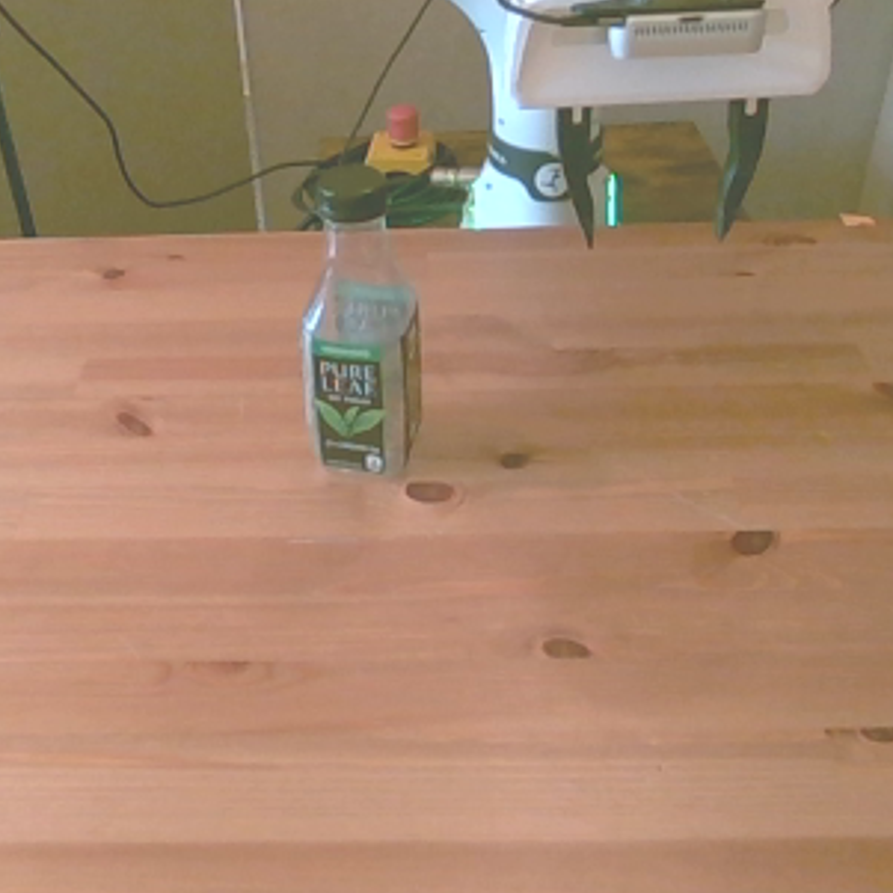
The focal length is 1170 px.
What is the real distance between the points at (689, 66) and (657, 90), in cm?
2.3
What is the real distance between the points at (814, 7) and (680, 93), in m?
0.089
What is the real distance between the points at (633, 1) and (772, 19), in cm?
8.5
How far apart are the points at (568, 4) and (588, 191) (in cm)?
12.4
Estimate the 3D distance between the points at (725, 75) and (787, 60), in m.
0.037
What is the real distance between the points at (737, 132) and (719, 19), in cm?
7.4
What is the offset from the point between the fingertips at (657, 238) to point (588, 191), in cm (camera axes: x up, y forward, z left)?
2.9, -2.4, 5.0
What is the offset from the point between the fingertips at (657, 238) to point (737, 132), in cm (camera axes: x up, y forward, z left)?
6.4, -4.5, -3.9
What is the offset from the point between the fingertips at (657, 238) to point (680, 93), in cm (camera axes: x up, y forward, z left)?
8.5, -6.1, 0.0
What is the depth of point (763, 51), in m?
0.701
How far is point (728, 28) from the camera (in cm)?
69.8
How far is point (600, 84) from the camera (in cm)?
71.3
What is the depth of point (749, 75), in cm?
70.7
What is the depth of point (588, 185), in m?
0.750
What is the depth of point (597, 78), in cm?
71.2
